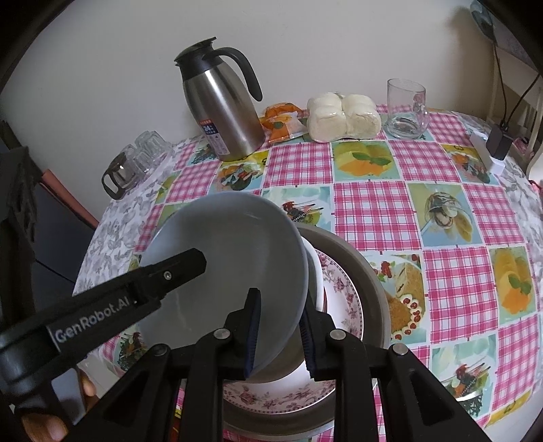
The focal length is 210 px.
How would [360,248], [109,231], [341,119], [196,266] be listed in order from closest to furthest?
[196,266]
[360,248]
[341,119]
[109,231]

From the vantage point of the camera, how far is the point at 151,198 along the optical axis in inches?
18.48

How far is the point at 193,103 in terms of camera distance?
1.052ft

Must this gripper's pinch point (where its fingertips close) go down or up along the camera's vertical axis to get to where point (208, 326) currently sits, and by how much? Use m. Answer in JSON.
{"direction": "down", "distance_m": 0.021}

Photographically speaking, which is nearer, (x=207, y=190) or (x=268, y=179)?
(x=268, y=179)

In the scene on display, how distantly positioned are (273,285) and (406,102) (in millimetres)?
391

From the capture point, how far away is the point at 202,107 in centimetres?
32.5

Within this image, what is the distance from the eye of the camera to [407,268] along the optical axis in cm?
22.2

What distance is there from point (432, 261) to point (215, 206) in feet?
0.85

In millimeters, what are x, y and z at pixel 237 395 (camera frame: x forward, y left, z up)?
(158, 37, -151)

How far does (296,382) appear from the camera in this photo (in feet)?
0.54

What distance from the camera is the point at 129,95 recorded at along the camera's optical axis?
1.429 ft

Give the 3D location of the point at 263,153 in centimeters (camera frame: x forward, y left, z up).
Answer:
(41.6, 2.6, 18.1)

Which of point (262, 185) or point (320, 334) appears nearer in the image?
point (320, 334)

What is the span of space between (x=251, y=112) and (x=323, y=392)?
468 mm

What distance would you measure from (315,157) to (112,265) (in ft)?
1.71

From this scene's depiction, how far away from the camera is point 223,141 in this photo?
390mm

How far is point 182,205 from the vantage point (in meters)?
0.41

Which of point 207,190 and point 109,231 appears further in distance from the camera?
point 109,231

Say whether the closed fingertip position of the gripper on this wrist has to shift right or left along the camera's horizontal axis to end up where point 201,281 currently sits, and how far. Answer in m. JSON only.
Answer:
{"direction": "left", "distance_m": 0.053}

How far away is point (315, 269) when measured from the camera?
0.14 meters

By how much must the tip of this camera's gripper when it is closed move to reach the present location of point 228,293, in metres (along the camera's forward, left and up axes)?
(0.004, 0.032, 0.000)

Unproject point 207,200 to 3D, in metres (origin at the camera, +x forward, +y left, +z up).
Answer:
(0.130, 0.045, 0.025)

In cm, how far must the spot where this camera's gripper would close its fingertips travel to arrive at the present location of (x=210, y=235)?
6.2

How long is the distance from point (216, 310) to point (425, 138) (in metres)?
0.48

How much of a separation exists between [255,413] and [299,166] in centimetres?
36.6

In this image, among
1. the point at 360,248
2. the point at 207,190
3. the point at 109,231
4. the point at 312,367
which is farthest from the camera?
the point at 109,231
